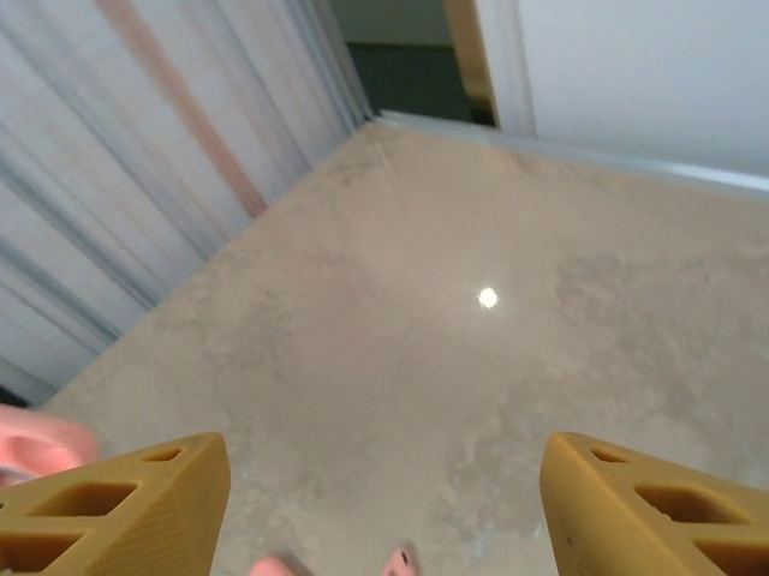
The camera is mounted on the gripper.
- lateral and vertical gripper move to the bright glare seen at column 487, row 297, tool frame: right by 0.100 m; down by 0.151 m
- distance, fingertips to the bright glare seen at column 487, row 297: 0.395 m
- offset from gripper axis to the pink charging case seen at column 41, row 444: left by 0.111 m; down by 0.042 m
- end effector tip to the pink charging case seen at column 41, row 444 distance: 0.126 m
